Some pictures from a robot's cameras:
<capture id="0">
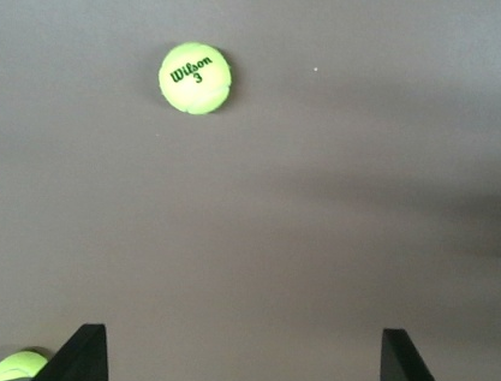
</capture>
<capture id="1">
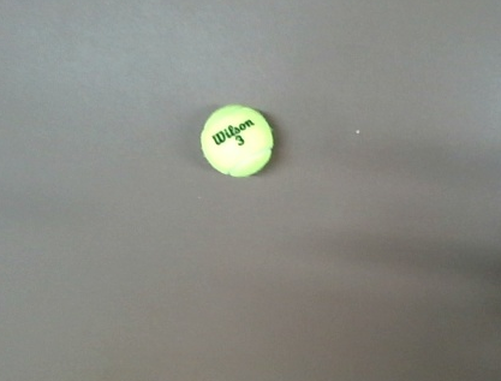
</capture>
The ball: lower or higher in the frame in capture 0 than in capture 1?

higher

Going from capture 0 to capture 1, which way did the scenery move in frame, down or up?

down

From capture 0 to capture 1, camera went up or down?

up

